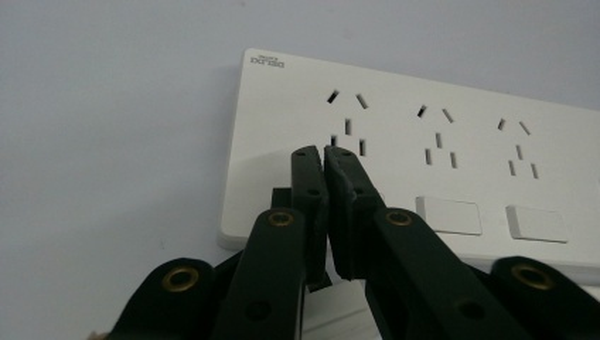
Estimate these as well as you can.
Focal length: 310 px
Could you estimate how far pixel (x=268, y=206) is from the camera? That's 11.5 cm.
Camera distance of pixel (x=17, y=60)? Roughly 14.0 cm.
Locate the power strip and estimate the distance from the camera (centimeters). (x=437, y=170), 13.3 cm
